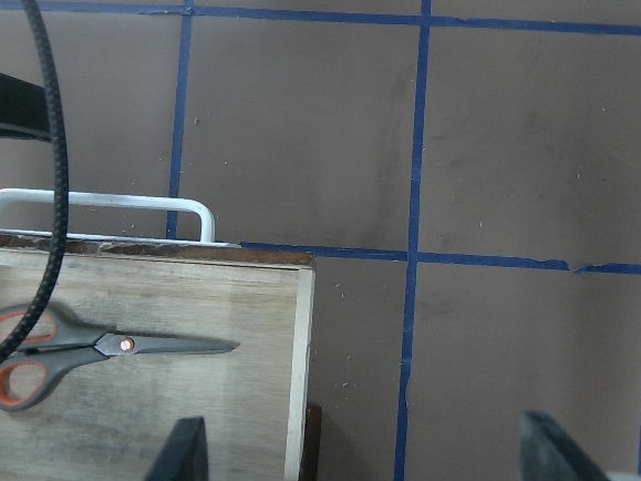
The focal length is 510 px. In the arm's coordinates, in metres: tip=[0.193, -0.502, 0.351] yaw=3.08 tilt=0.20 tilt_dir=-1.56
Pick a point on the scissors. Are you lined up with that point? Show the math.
Scissors: at (61, 344)
Going straight down, the gripper lands at: (343, 332)
Error right in the picture ≈ -0.211 m
Error up in the picture ≈ 0.006 m, ignoring height (the point only appears below the landing spot because of the viewpoint)
Picture right, in the arm's axes = (cos(yaw), sin(yaw)) = (cos(3.08), sin(3.08)) = (-0.998, 0.062)
Picture up, in the arm's axes = (-sin(yaw), cos(yaw)) = (-0.062, -0.998)
Move = error right * picture right + error up * picture up = -0.211 * (-0.998, 0.062) + 0.006 * (-0.062, -0.998) = (0.210, -0.019) m
Goal = tip + move = (0.193, -0.502) + (0.210, -0.019) = (0.403, -0.521) m
Distance to move = sqrt(0.210^2 + (-0.019)^2) = 0.211 m
Lined up (within 0.02 m)? 0.211 >= 0.02, so no
